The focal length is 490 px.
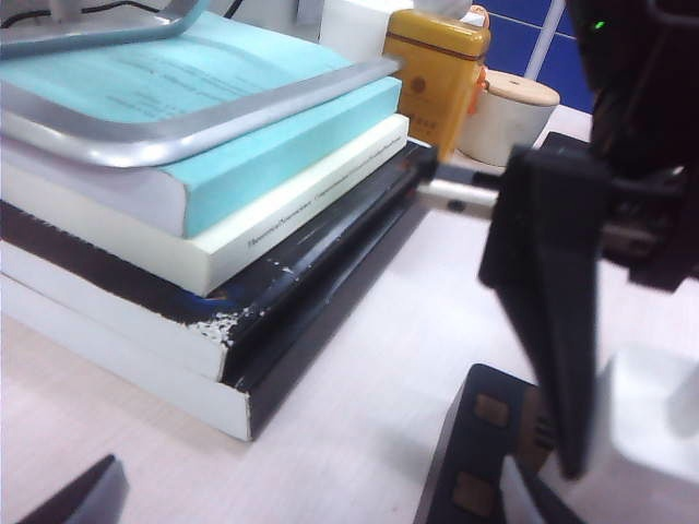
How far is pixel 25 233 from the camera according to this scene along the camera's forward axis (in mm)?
213

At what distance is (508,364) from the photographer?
283 mm

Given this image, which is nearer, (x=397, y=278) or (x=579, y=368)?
(x=579, y=368)

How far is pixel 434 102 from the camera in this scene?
0.441m

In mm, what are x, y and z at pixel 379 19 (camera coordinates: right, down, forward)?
(20, -237, 481)

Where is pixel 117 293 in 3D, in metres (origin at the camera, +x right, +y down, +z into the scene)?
(-0.095, 0.012, 0.195)

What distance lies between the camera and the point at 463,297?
0.329 m

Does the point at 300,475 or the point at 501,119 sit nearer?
the point at 300,475

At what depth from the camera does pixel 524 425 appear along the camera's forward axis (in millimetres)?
203

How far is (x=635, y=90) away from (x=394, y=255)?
0.687 feet

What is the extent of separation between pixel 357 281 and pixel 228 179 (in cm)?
10.9

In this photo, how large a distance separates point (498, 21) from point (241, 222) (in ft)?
7.852

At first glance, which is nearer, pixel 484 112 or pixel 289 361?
pixel 289 361

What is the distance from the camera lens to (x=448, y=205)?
0.579 feet

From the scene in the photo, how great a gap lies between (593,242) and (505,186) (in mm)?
34

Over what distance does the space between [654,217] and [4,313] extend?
0.276 m

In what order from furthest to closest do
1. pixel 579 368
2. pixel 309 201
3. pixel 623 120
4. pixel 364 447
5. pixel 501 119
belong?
pixel 501 119
pixel 309 201
pixel 364 447
pixel 623 120
pixel 579 368

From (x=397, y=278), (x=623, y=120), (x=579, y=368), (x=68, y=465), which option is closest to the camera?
(x=579, y=368)

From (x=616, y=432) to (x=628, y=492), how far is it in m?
0.014

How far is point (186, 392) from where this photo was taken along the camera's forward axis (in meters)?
0.206

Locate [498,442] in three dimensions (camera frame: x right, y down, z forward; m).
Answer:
(0.054, 0.069, 0.192)

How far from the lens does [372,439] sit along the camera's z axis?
0.729ft

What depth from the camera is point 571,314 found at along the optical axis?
0.428ft
